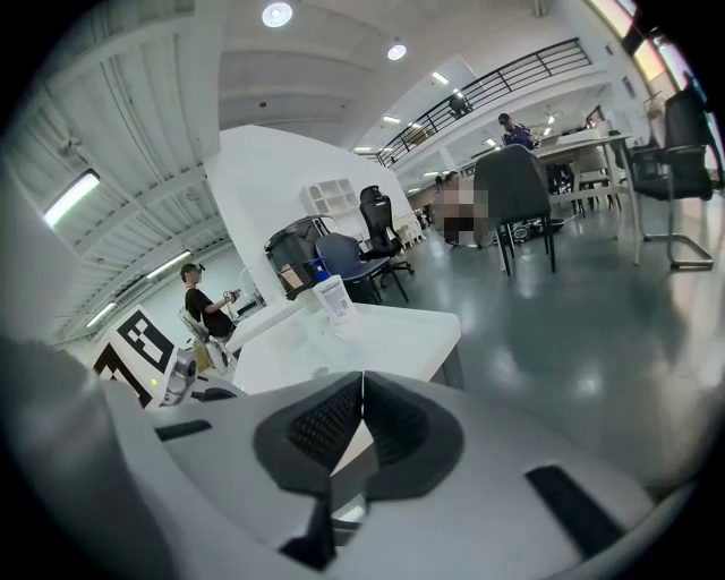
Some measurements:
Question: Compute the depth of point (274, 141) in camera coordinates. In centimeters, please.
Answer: ~222.4cm

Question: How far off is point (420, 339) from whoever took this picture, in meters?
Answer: ~0.232m

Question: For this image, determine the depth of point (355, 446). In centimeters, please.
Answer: ~13.8cm

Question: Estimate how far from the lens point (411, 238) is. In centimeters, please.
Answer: ~364.7cm

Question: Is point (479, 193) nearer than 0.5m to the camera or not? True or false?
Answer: False

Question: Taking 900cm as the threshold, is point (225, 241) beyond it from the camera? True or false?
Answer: False

